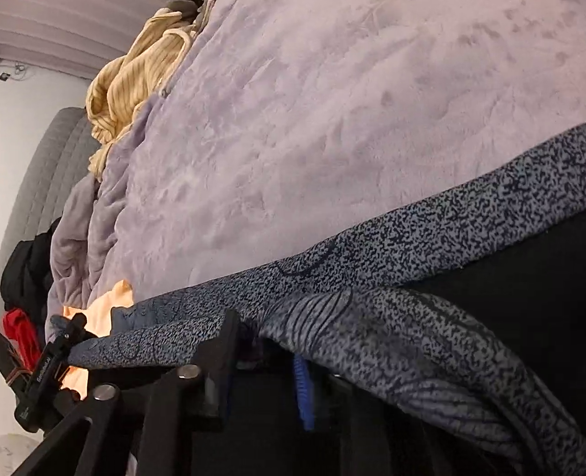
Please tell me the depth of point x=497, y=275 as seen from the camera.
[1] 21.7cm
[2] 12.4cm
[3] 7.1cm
[3] 7.1cm
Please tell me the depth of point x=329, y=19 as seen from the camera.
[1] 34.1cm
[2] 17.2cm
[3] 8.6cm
[2] 17.2cm
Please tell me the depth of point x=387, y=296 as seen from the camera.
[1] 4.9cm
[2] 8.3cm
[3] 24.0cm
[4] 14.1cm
[2] 8.3cm
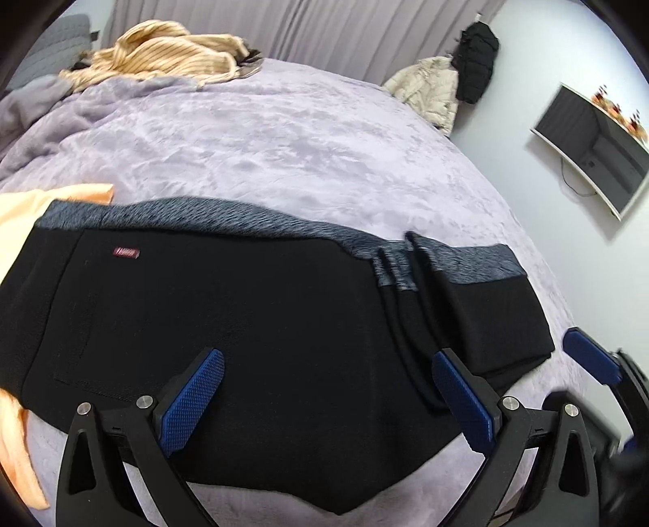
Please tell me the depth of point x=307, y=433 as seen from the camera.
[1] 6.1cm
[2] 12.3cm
[2] 12.3cm
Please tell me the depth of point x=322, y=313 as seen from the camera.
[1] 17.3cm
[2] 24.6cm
[1] 17.3cm
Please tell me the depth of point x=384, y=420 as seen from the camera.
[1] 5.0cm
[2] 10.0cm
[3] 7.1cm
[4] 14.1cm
[4] 14.1cm
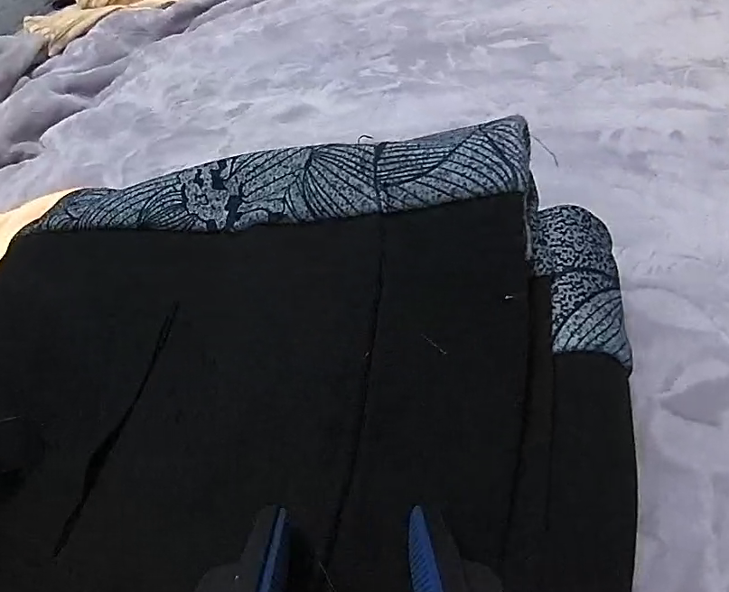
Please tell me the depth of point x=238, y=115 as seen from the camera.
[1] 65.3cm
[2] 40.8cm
[2] 40.8cm
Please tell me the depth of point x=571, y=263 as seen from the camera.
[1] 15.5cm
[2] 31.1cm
[1] 15.5cm
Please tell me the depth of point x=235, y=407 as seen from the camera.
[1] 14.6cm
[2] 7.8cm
[1] 14.6cm
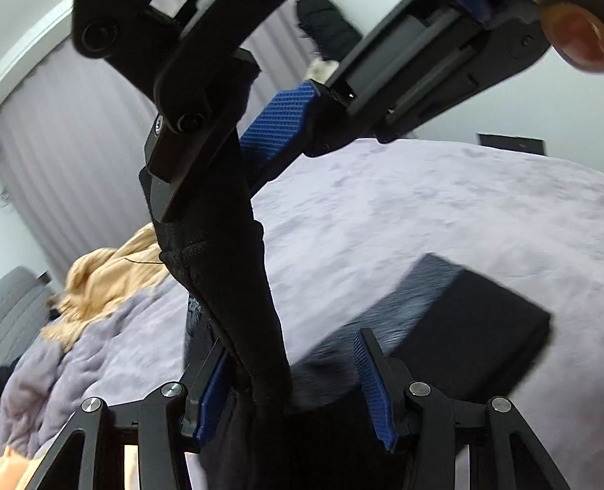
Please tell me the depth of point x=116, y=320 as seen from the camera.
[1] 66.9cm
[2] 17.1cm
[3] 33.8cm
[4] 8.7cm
[1] 66.9cm
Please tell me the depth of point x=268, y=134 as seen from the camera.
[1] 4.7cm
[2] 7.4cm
[2] 7.4cm
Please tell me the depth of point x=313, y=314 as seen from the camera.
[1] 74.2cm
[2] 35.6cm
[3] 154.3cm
[2] 35.6cm
